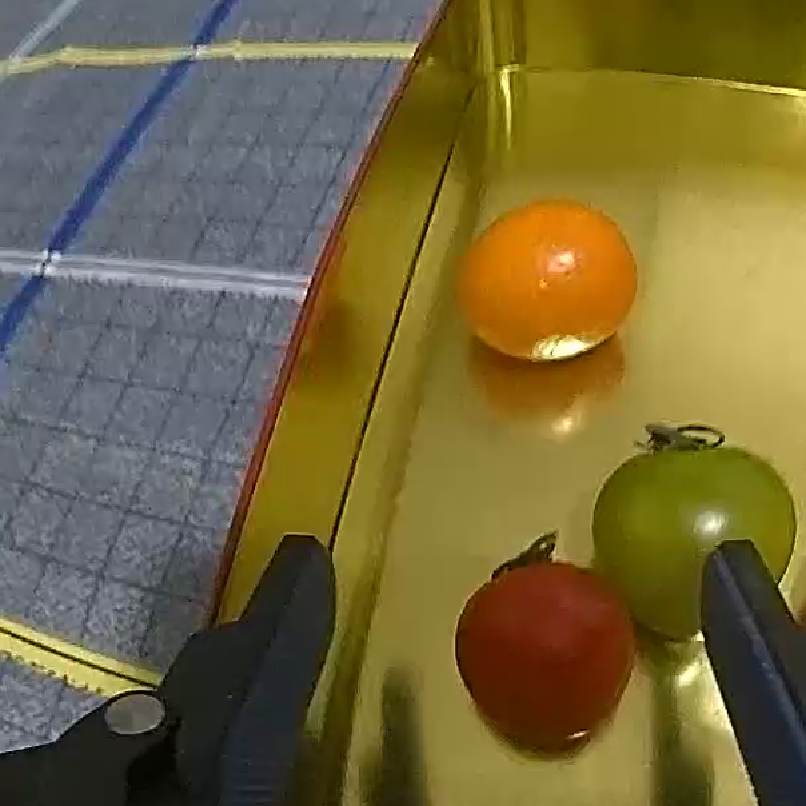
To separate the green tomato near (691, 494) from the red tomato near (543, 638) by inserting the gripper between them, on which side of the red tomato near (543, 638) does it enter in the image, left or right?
Right.
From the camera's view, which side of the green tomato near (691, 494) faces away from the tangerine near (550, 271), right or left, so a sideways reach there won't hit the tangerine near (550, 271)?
Right.
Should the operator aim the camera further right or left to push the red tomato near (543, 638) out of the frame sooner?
Left.
